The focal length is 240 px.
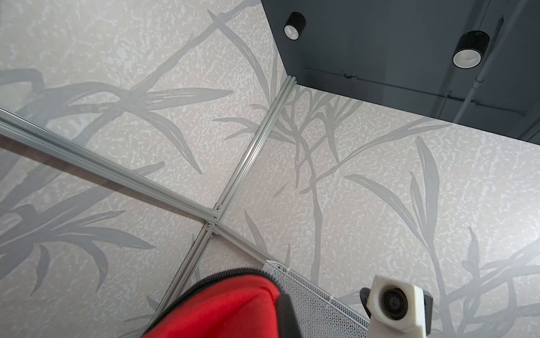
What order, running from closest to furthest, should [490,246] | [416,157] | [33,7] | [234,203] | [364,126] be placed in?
[33,7]
[490,246]
[416,157]
[364,126]
[234,203]

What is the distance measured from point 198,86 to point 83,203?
34.5cm

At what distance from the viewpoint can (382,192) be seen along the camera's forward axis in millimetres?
682

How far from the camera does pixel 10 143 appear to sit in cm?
36.9

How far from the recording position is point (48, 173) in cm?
42.0

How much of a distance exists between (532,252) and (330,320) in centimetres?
48.2

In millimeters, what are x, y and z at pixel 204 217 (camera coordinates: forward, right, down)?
(739, -200, 138)

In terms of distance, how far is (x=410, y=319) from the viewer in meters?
0.166

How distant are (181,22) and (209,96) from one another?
0.566 ft

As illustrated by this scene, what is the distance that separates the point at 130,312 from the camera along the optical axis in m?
0.667

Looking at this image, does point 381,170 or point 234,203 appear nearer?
point 381,170

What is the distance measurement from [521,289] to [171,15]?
930 mm

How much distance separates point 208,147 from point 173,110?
0.158 meters

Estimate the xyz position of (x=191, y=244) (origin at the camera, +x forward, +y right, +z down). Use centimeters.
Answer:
(78.6, -25.5, 23.1)

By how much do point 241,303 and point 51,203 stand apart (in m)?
0.515

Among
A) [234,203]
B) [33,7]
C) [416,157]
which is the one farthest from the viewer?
[234,203]

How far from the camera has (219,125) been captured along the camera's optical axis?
71.3 centimetres

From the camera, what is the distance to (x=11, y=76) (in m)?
0.348

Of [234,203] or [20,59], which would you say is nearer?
[20,59]

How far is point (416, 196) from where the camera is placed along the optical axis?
0.648 meters

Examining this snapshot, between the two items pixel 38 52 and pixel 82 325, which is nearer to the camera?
pixel 38 52

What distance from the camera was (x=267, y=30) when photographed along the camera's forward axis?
738 mm

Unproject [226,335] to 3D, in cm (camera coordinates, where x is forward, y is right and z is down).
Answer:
(8.0, -1.5, 5.2)
